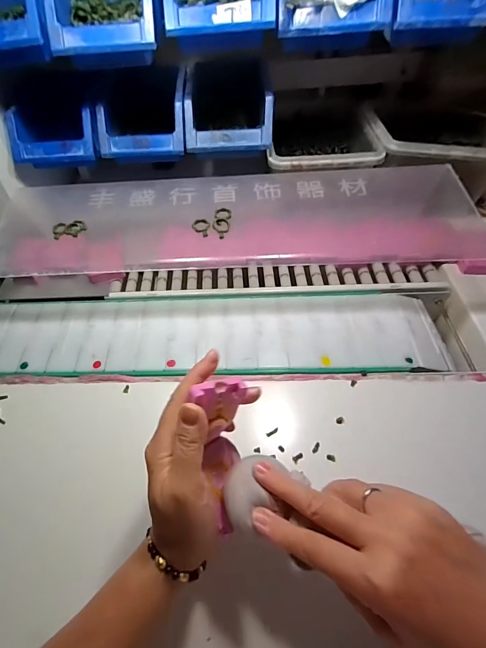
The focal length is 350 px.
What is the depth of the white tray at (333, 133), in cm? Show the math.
Edges: (266, 157), (385, 151)
Real size: about 18.8 cm
Apparent size = sqrt((385 - 266)^2 + (157 - 151)^2) = 119 px
Distance from the camera = focal length * real size / apparent size = 350 * 18.8 / 119 = 55.3 cm
